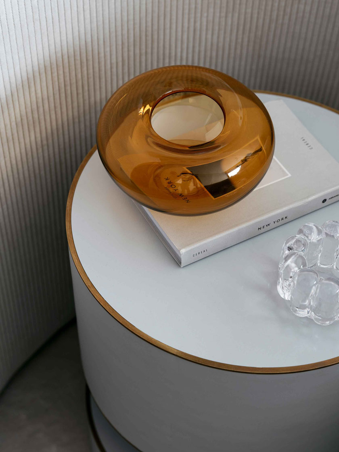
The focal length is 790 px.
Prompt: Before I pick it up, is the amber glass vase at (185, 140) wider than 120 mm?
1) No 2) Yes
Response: 2) Yes

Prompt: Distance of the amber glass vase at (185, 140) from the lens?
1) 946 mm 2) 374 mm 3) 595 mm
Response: 1) 946 mm

